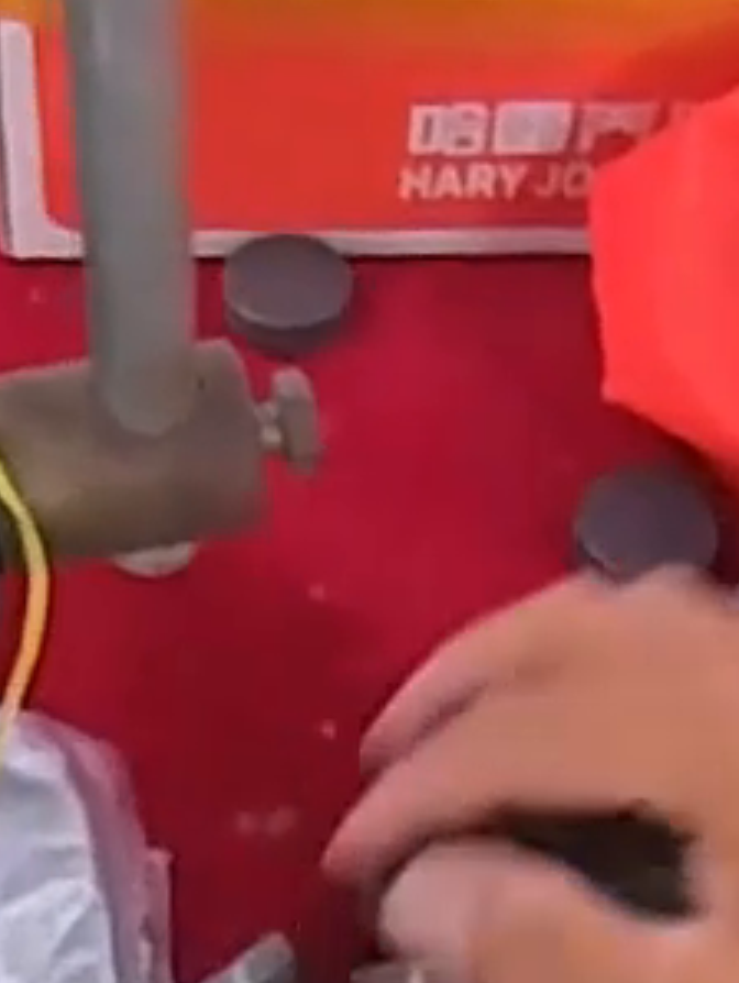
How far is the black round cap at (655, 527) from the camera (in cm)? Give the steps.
Edges: (571, 523), (719, 523)
Actual size ≈ 3.5 cm
Apparent size = 719 - 571 = 148 px
Focal length ≈ 1970 px
Distance from the camera = focal length · actual size / apparent size = 1970 · 3.5 / 148 = 46.6 cm
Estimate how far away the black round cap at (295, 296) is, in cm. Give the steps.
Edges: (221, 293), (355, 293)
Actual size ≈ 3.5 cm
Apparent size = 355 - 221 = 134 px
Distance from the camera = focal length · actual size / apparent size = 1970 · 3.5 / 134 = 51.5 cm
